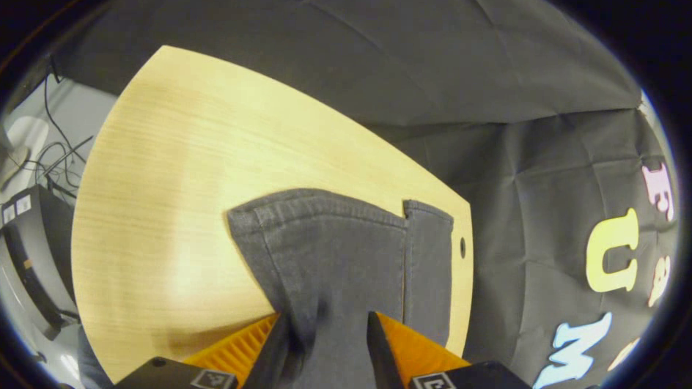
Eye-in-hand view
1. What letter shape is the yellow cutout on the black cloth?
A letter U
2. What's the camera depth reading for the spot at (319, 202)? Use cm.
19.7
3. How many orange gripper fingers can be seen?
There are two orange gripper fingers.
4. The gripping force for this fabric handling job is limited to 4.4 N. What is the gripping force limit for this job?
The gripping force limit is 4.4 N.
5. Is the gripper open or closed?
Open
